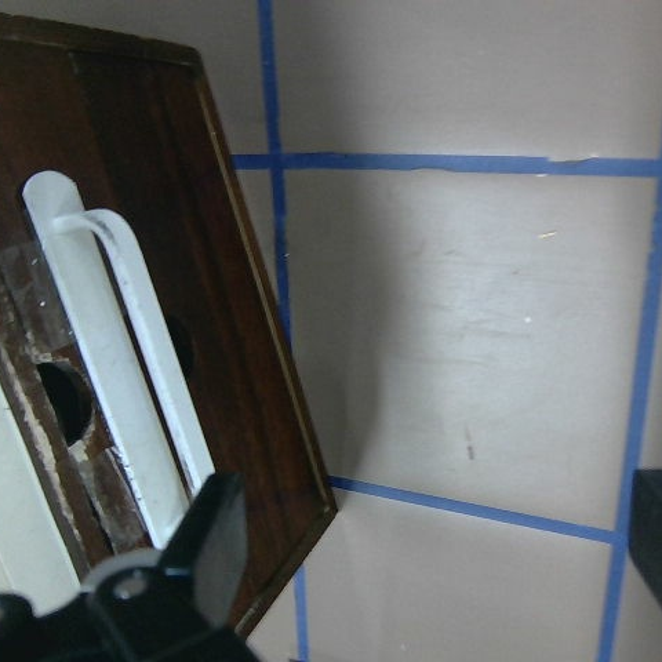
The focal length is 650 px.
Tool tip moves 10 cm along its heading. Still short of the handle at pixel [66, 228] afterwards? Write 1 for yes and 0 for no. 1
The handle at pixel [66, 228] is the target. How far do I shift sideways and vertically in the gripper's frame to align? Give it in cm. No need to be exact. left by 16, up by 6
